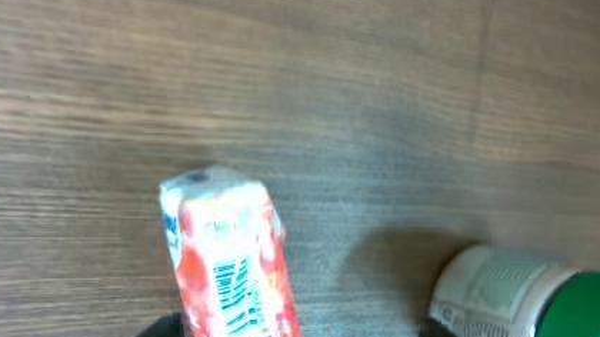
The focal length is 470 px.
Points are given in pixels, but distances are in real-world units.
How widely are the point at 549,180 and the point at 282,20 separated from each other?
18.9cm

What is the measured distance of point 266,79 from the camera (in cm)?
19.0

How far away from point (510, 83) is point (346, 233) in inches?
5.07

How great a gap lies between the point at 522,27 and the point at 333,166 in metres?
0.14

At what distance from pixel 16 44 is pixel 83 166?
0.146ft

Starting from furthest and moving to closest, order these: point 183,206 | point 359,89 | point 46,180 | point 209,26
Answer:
point 359,89, point 209,26, point 46,180, point 183,206

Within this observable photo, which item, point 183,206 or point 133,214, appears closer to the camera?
point 183,206

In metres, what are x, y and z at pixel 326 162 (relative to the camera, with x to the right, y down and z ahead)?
(0.012, -0.003, 0.205)

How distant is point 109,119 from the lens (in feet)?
0.54

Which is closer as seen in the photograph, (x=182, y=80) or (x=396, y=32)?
(x=182, y=80)

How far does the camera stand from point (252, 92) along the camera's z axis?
0.19 m

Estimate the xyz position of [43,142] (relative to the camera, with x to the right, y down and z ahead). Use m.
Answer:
(-0.086, -0.009, 0.155)

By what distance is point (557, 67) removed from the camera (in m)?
0.27

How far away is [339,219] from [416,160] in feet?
0.17

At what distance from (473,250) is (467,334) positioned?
0.04 metres

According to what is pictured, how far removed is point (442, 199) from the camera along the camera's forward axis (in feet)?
0.78

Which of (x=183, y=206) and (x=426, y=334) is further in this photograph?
(x=183, y=206)

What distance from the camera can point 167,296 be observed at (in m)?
0.18

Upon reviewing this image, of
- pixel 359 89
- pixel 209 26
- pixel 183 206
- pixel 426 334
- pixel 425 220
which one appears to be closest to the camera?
pixel 426 334

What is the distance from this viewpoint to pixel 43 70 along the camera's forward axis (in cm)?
15.4

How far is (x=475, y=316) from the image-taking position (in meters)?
0.21

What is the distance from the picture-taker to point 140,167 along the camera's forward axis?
0.559 ft

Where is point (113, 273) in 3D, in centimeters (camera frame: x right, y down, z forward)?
(-6.8, 3.8, 16.8)
